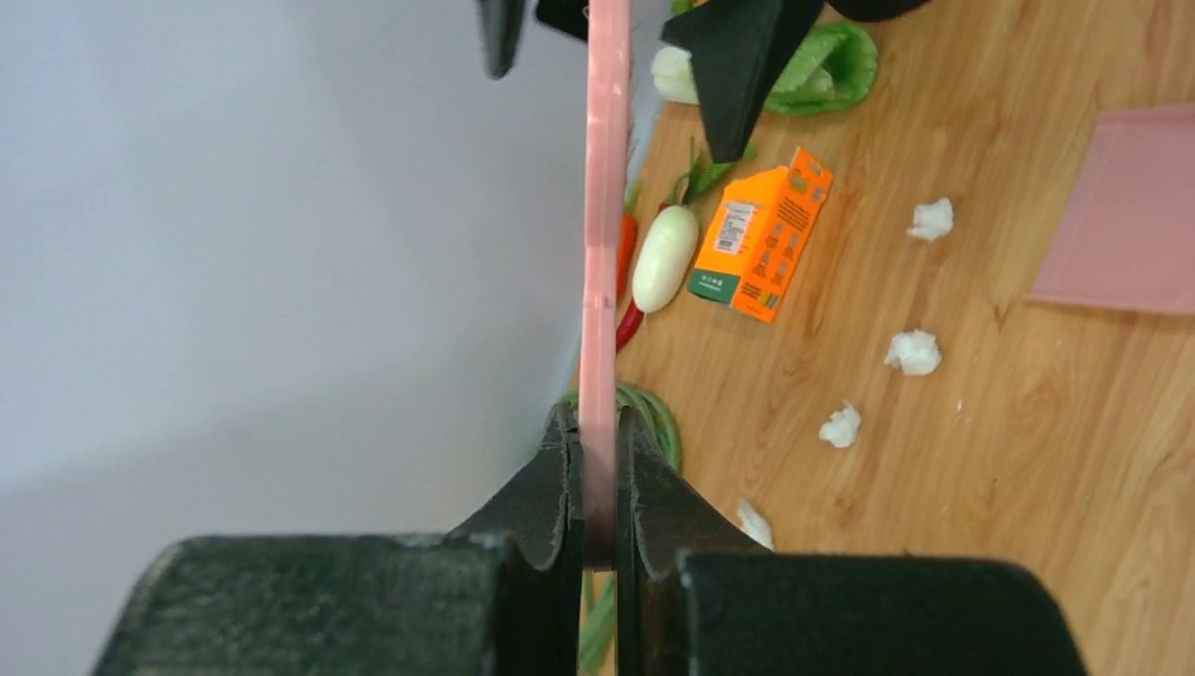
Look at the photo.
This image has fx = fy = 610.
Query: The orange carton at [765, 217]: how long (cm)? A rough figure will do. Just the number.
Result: 14
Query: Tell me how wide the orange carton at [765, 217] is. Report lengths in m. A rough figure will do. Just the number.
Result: 0.09
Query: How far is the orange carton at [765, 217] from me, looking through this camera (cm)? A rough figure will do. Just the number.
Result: 57
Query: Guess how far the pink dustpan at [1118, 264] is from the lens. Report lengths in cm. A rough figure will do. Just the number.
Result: 42
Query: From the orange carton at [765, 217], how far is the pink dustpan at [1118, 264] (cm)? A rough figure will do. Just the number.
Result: 26
